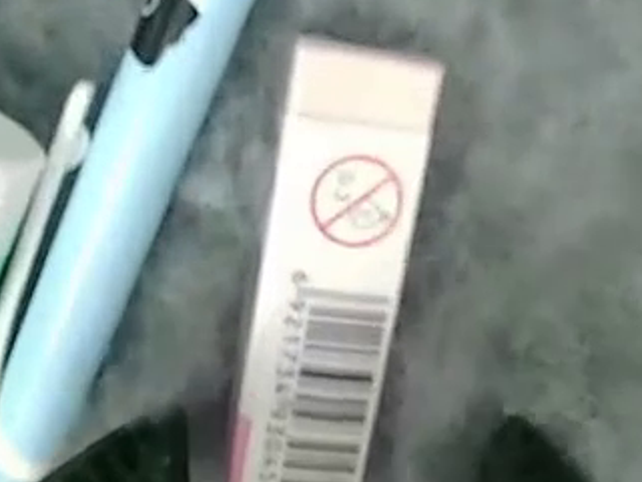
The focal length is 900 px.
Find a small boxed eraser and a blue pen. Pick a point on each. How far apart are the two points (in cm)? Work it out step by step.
Small boxed eraser: pixel (328, 344), depth ≈ 10.8 cm
Blue pen: pixel (177, 95), depth ≈ 9.6 cm
Gap in the image plane ≈ 3.2 cm
Depth gap = 10.8 − 9.6 = 1.2 cm
Straight-line distance = √(gap in the image plane² + depth gap²) = √(3.2² + 1.2²) = 3.4 cm
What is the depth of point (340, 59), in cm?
9.6
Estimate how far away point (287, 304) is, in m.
0.105
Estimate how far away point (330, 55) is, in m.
0.096
